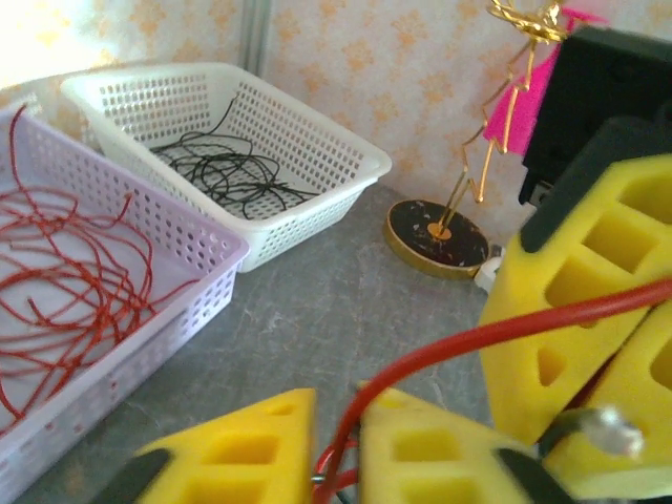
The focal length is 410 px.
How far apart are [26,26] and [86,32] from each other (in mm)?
68

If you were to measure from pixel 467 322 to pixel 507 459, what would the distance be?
18.03 inches

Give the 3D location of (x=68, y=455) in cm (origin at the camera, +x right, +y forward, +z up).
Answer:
(-18.9, 29.5, -14.6)

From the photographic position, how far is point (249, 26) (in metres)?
0.710

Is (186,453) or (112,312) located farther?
(112,312)

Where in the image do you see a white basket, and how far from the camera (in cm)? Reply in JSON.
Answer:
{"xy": [316, 179], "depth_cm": 59.6}

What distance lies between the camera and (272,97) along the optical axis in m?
0.611

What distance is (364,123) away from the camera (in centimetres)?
72.2

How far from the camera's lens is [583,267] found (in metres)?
0.076

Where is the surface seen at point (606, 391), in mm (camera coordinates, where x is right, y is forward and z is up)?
(45, 68, -23)

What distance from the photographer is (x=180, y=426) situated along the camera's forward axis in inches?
12.91

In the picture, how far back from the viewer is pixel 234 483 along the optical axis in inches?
2.33

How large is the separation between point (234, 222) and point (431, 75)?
0.428 metres

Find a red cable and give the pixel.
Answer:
(504, 331)

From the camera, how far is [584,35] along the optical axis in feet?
0.337

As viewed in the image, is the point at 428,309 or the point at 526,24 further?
the point at 428,309

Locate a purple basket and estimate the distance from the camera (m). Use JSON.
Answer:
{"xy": [159, 205], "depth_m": 0.419}

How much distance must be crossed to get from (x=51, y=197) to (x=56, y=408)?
0.329 meters

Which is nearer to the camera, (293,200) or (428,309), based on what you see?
(428,309)

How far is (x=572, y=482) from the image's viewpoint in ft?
0.231
